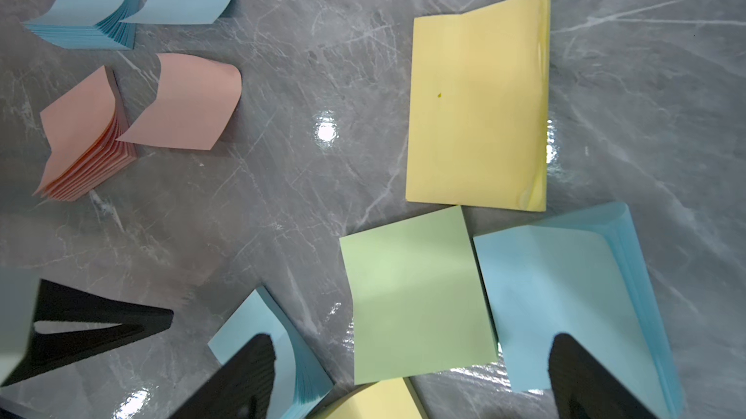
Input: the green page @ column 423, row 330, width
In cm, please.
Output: 7.5 cm
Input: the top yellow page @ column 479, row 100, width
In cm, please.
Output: 7.6 cm
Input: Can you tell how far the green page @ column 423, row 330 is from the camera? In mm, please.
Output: 176 mm
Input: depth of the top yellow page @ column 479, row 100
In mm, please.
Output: 178 mm
